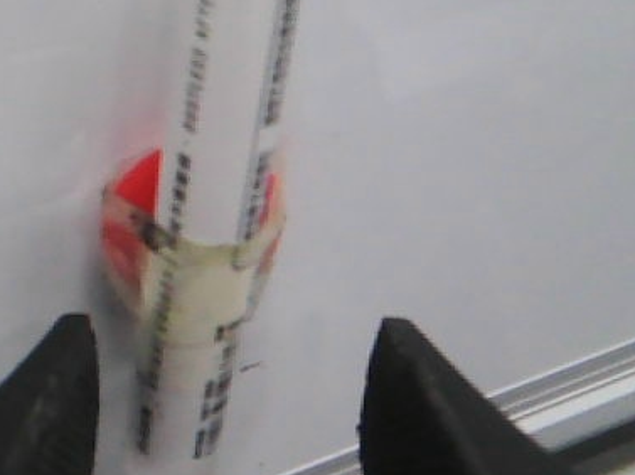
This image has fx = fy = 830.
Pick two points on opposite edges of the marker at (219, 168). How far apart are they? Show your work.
Physical span ≈ 1.5 cm
Opposite edges: (161, 161), (272, 175)
Apparent span = √((272 − 161)² + (175 − 161)²) = 112 px
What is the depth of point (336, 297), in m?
0.159
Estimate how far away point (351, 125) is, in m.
0.144
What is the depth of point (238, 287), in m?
0.118
